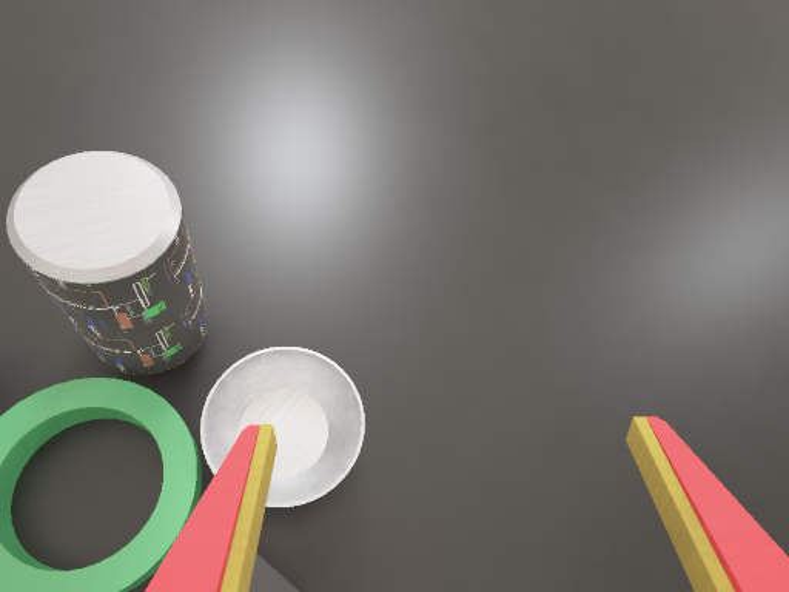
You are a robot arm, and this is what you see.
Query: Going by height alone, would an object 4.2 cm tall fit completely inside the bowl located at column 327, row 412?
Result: nope
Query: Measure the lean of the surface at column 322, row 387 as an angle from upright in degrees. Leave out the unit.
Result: 44
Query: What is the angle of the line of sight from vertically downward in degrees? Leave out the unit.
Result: 29
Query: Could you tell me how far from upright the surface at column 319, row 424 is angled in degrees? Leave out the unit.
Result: 88
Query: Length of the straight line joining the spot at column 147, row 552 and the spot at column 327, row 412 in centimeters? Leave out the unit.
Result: 11.2
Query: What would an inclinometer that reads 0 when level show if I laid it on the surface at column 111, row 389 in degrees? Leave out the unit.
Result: 0
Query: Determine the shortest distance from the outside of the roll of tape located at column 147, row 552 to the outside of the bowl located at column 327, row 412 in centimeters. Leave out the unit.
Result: 0.6
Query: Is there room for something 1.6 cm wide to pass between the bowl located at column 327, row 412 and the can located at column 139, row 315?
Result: yep
